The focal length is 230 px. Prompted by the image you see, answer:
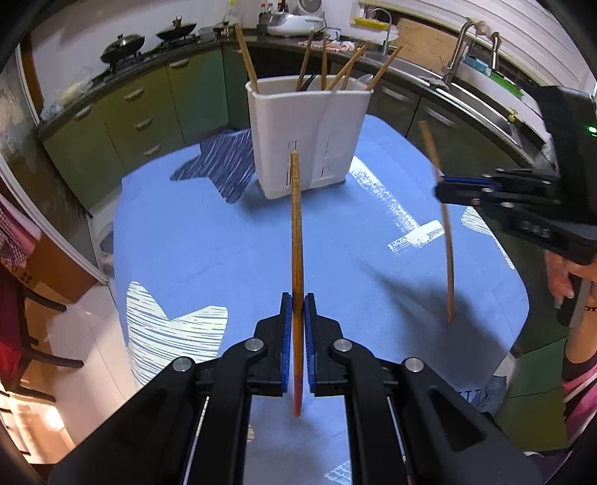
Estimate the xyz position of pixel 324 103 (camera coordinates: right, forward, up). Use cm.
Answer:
(3.0, 21.6, 15.4)

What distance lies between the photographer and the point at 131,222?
29.8 cm

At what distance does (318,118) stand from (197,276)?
0.768 ft

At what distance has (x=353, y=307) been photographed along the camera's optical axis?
0.250 metres

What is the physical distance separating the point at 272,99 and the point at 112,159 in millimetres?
1508

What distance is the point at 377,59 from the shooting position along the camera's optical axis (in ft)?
2.324

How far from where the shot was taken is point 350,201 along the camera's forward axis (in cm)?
33.7

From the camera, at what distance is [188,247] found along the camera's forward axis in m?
0.280

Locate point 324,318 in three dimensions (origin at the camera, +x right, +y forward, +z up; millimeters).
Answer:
(12, 99, -33)

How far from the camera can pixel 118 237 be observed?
0.283m

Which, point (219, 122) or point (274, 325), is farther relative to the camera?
point (219, 122)

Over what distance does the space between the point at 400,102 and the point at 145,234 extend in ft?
2.887

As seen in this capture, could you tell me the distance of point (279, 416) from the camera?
7.17 inches

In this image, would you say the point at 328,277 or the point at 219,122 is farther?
the point at 219,122

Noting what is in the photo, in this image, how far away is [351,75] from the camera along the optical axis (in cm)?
72.4

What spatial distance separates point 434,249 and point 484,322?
14.3cm

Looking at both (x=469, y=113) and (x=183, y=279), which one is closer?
(x=183, y=279)

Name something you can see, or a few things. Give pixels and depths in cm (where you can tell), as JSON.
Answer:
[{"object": "white two-compartment utensil holder", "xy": [308, 131], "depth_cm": 24.5}, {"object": "sink", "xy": [474, 100]}, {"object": "blue tablecloth", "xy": [193, 243], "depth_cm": 28.4}, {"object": "reddish-brown chopstick", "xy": [295, 224]}]
